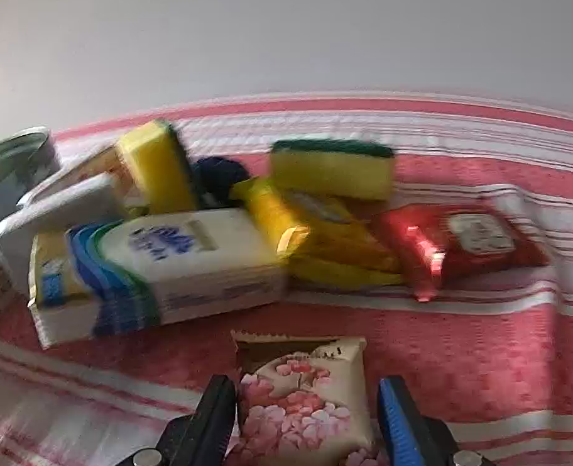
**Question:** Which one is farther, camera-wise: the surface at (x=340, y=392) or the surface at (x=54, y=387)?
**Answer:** surface at (x=54, y=387)

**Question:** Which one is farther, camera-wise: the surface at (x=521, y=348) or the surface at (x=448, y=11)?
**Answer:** surface at (x=448, y=11)

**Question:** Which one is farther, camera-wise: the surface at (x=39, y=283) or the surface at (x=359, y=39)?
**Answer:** surface at (x=359, y=39)

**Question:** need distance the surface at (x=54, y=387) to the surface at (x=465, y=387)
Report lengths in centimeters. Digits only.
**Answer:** 15.9

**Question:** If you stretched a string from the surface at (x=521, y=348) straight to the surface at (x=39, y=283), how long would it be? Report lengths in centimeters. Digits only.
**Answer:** 17.7

